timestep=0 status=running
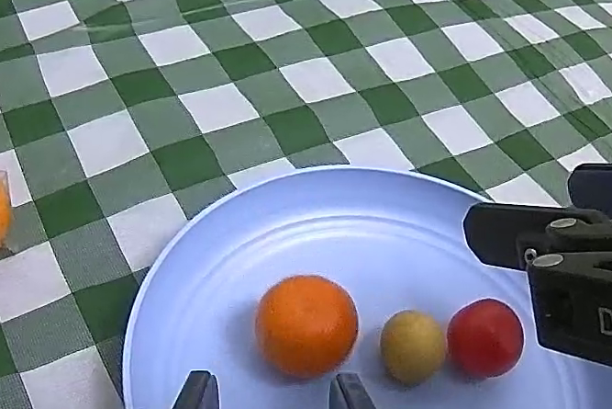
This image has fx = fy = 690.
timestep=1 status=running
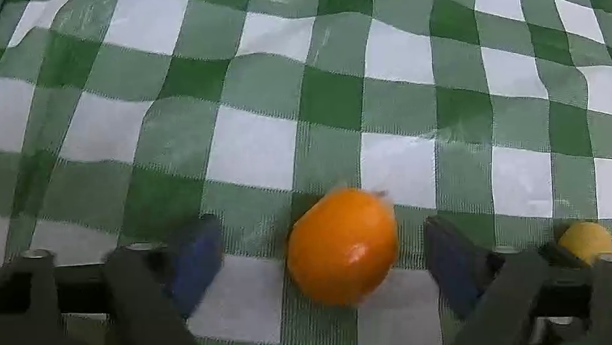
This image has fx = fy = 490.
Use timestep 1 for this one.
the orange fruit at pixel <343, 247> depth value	152 millimeters
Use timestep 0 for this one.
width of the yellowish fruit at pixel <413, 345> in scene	27 millimeters
